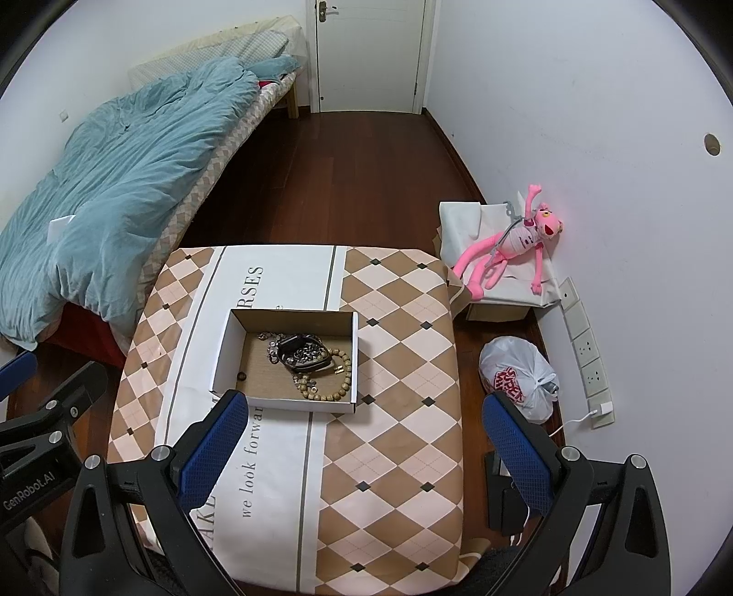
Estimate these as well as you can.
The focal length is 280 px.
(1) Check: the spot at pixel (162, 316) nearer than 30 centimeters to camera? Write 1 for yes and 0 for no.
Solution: 0
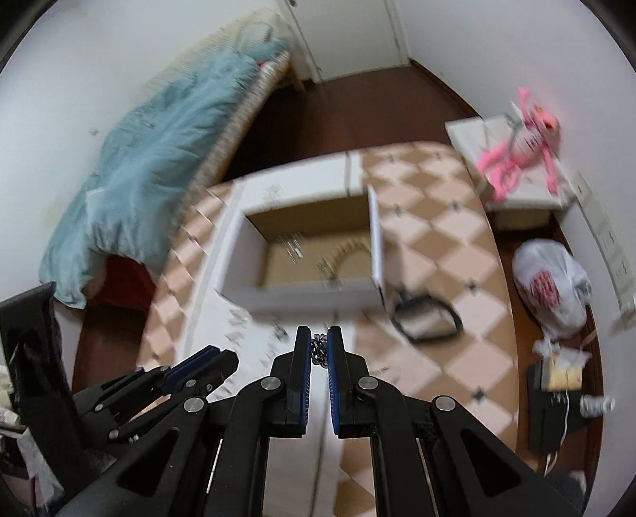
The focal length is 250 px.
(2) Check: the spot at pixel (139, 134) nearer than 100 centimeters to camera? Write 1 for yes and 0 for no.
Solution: 0
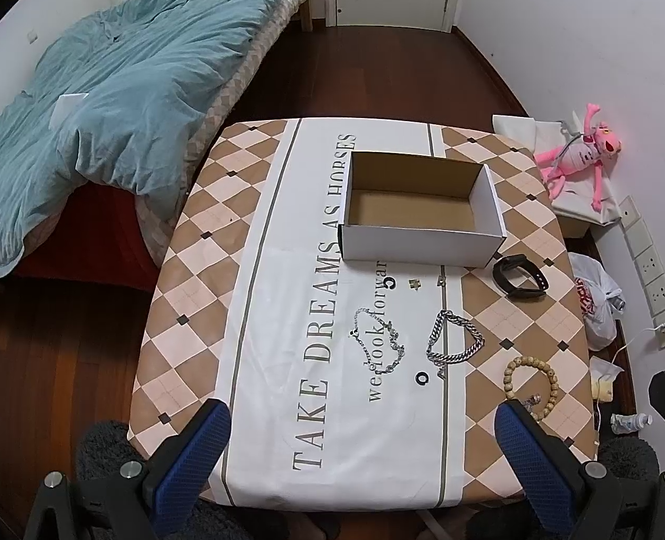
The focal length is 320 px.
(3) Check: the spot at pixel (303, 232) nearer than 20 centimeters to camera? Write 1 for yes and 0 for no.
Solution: 0
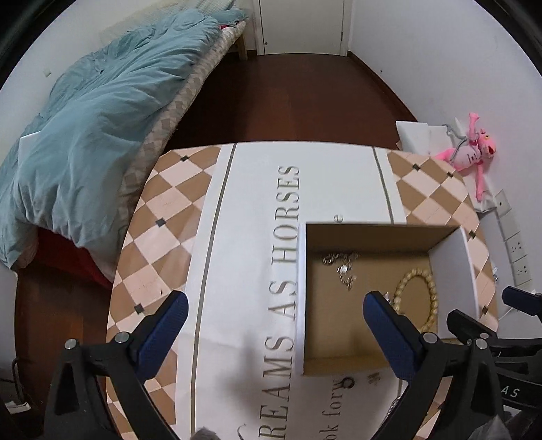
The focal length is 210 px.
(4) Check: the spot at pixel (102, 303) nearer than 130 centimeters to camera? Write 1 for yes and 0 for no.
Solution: 1
